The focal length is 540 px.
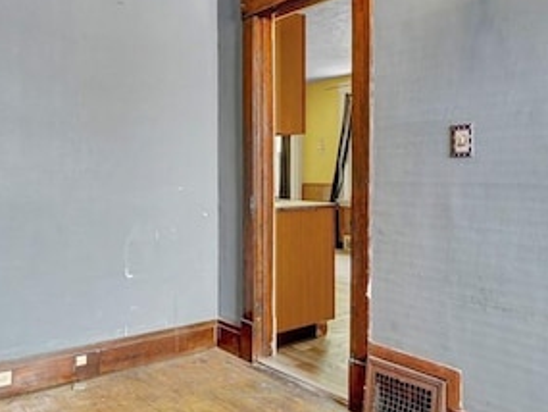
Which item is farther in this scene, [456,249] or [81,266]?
[81,266]

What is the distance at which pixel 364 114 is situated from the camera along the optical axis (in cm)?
267

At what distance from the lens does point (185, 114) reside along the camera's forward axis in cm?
351

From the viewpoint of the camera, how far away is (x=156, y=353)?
341cm

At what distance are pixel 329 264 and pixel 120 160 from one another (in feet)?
5.73

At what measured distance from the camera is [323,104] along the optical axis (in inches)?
358

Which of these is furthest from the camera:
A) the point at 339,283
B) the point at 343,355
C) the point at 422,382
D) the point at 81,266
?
the point at 339,283

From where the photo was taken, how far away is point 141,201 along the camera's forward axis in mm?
3328

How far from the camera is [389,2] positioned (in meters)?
2.54

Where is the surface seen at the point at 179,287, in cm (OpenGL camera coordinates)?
(-63, -53, -354)

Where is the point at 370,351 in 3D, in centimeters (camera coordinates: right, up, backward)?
(46, -70, -270)

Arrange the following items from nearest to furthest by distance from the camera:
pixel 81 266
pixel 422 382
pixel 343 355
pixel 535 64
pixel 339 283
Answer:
pixel 535 64
pixel 422 382
pixel 81 266
pixel 343 355
pixel 339 283

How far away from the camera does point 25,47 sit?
2803mm

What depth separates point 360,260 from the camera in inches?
108

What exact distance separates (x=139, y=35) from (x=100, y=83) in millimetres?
412

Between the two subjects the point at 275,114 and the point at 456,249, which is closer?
the point at 456,249

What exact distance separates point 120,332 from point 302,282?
134cm

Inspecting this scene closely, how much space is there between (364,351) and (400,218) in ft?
2.28

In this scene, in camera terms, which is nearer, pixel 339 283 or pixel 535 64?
pixel 535 64

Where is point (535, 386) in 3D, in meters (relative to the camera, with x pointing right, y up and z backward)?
(0.98, -0.67, -2.13)

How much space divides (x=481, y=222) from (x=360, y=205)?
0.62 m

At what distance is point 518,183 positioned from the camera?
2148 millimetres

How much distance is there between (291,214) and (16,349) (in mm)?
1936
